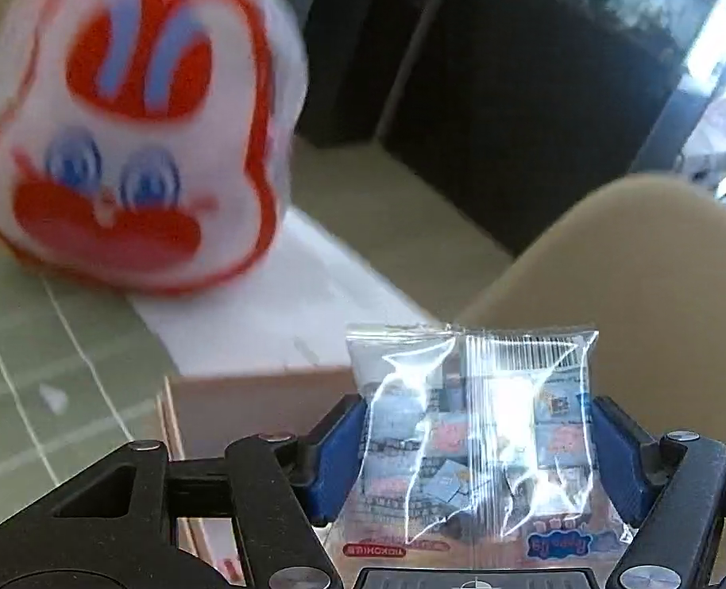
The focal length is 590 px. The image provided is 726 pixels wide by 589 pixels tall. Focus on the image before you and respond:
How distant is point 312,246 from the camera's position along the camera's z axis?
17.71 inches

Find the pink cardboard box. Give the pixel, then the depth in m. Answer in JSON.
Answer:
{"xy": [250, 401], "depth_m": 0.278}

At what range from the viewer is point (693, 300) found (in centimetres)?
57.3

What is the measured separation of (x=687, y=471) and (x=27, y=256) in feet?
1.215

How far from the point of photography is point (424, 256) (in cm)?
198.5

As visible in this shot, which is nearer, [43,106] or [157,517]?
[157,517]

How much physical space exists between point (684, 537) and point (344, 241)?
6.141ft

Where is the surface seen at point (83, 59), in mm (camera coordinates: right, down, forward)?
(-154, -120, 275)

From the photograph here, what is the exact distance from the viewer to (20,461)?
0.854 ft

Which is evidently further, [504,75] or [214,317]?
[504,75]

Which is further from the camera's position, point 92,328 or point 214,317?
point 214,317

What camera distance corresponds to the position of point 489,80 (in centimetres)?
202.7

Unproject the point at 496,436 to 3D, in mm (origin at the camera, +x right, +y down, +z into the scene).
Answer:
(30, 33, 132)

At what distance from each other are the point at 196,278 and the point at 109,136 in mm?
105

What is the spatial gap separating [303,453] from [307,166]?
216.4 cm

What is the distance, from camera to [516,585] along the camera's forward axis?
6.0cm

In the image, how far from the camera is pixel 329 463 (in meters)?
0.107

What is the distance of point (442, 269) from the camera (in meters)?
1.961
